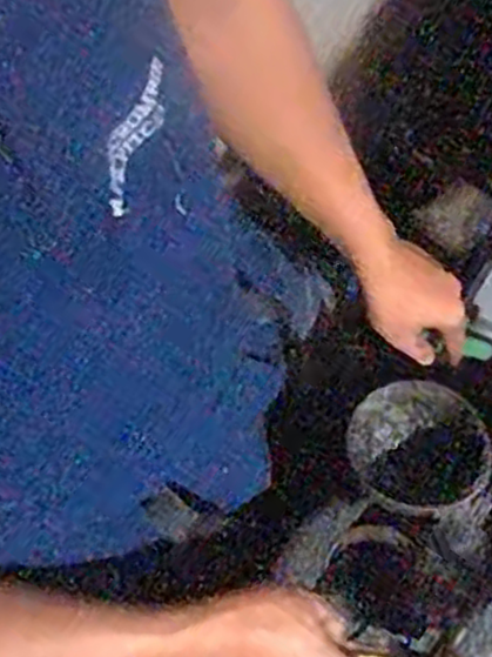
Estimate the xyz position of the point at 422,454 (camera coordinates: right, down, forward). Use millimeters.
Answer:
(159, 114, 748)

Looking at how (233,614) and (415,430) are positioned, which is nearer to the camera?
(233,614)

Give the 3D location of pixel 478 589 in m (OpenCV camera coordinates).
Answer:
(0.191, 0.214, 0.673)

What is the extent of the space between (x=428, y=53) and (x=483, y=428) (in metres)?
0.556

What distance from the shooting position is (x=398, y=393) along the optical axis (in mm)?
777

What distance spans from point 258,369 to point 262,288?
71mm

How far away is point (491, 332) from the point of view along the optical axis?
77.6 cm

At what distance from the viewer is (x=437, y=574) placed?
69.0cm

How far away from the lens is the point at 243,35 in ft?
1.500

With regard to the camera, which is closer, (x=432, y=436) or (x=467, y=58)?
(x=432, y=436)

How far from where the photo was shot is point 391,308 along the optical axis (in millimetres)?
625

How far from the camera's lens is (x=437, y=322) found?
65.5 centimetres

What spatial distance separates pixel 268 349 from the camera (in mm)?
560

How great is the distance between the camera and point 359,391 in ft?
2.263

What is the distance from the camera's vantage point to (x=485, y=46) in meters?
1.053

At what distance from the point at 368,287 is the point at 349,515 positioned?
22.9 cm

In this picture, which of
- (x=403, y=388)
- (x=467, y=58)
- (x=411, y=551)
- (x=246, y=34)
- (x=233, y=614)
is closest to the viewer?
(x=246, y=34)

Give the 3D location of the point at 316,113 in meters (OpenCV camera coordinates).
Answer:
(0.042, -0.127, 0.503)

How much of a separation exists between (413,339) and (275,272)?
0.192 metres

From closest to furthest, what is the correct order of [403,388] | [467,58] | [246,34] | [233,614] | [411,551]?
[246,34] < [233,614] < [411,551] < [403,388] < [467,58]

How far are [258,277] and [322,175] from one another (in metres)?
0.081

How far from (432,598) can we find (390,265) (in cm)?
28.8

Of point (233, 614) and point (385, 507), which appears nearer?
point (233, 614)
